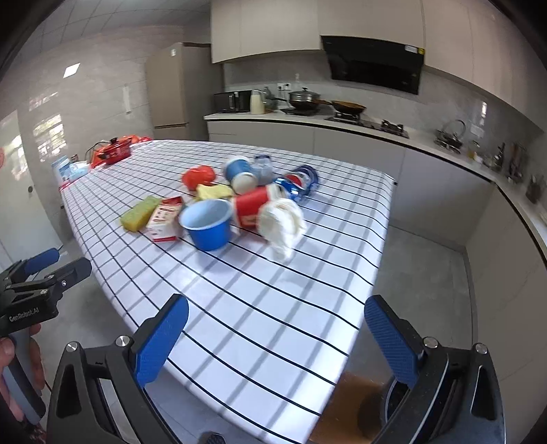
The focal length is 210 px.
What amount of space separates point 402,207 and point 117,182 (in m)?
1.88

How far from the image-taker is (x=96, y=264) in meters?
0.29

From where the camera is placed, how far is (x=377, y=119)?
167.8cm

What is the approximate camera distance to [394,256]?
4.582 ft

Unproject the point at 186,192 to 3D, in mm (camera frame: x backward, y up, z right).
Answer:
(-476, 72, -209)

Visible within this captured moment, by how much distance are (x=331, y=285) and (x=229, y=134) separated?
214.2 centimetres

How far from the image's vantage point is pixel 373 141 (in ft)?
4.57

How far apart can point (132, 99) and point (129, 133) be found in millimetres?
442

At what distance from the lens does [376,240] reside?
0.33 meters

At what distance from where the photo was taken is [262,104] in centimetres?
178.8

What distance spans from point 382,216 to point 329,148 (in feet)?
4.55

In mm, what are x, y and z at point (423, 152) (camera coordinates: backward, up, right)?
(-1214, 533, 1095)

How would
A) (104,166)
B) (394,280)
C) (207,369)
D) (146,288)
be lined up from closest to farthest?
(207,369), (146,288), (104,166), (394,280)

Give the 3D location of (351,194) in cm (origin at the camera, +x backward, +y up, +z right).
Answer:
(-44.7, 6.3, 17.3)

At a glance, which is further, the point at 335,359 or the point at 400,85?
the point at 400,85

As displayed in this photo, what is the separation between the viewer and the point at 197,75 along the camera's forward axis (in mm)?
1827

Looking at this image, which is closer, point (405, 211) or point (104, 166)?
point (104, 166)

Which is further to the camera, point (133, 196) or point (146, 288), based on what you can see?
point (133, 196)

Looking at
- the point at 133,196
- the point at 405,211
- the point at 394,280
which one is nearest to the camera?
the point at 133,196

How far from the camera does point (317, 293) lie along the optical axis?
24.8 centimetres

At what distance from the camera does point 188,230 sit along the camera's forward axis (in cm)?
28.8

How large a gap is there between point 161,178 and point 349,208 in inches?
20.63

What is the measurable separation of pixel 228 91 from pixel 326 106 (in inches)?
51.70
